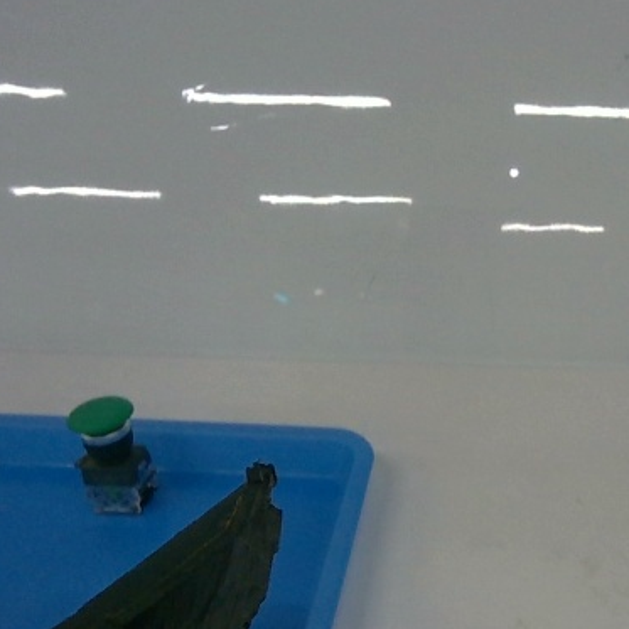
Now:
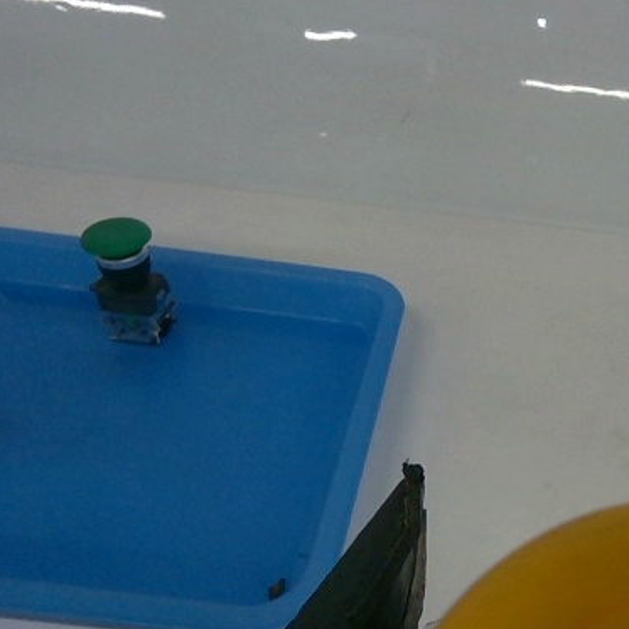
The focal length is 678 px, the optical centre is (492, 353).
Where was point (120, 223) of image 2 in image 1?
[105, 401]
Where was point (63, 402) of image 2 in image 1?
[44, 579]
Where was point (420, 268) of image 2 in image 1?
[391, 418]
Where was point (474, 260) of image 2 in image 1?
[443, 405]
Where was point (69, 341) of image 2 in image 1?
[54, 518]
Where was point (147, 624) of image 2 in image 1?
out of view
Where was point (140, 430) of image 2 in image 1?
hidden
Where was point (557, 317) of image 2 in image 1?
[523, 453]
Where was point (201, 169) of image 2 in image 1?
[186, 342]
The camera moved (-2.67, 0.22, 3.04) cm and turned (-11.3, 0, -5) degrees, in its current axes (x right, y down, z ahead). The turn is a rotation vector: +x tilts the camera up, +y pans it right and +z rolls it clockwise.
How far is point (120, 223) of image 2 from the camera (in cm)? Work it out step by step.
Match in image 1: (105, 401)
Lens distortion: small
Without the rotation = (105, 401) rotated by (11.3, 0, 5) degrees = (104, 232)
Shift in x = 104 - 120 = -16 px
Pixels from centre = 104 - 492 = -388 px
Depth = (focal length * move right - pixels from centre * move ahead) / shift = (678 * (-2.67) - (-388) * 3.04) / (-16) = (-1810.26 - (-1179.52)) / (-16) = -630.74 / (-16) = 39.4 cm
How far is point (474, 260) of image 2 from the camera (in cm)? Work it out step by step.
Match in image 1: (443, 405)
Lens distortion: small
Without the rotation = (443, 405) rotated by (11.3, 0, 5) degrees = (444, 266)
Shift in x = 444 - 474 = -30 px
Pixels from centre = 444 - 492 = -48 px
Depth = (focal length * move right - pixels from centre * move ahead) / shift = (678 * (-2.67) - (-48) * 3.04) / (-30) = (-1810.26 - (-145.92)) / (-30) = -1664.34 / (-30) = 55.5 cm
